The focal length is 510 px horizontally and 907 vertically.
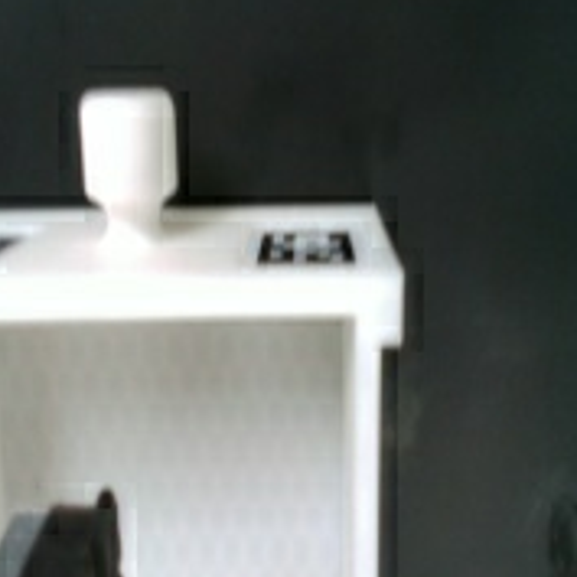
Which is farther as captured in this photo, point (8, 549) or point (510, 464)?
point (510, 464)

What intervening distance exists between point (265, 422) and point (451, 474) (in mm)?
55

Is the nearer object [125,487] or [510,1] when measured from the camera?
[510,1]

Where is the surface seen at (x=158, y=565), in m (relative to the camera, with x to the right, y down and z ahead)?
(-0.039, 0.046, 0.156)

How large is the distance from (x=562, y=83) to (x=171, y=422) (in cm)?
11.7

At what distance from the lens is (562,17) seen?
0.127 metres

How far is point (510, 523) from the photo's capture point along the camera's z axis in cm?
15.3

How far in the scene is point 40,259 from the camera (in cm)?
10.7

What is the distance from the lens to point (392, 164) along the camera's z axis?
0.441 feet

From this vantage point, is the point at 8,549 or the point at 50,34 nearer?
the point at 8,549

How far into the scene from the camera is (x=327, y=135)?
13.4cm

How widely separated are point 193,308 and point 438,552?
0.095 m

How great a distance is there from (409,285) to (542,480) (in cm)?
5.3

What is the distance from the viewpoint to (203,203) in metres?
0.137

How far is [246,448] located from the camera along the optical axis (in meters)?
0.149

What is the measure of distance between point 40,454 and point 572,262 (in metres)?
0.151

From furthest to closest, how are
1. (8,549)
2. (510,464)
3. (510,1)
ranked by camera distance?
(510,464)
(510,1)
(8,549)

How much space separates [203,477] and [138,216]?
5.7 centimetres

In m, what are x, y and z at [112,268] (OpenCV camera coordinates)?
(-0.034, -0.002, 0.101)

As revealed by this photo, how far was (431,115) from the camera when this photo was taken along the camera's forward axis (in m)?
0.132

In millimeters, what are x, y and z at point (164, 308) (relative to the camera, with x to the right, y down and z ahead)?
(-23, 2, 97)

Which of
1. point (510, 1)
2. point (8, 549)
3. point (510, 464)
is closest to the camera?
point (8, 549)

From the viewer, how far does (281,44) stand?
130 mm
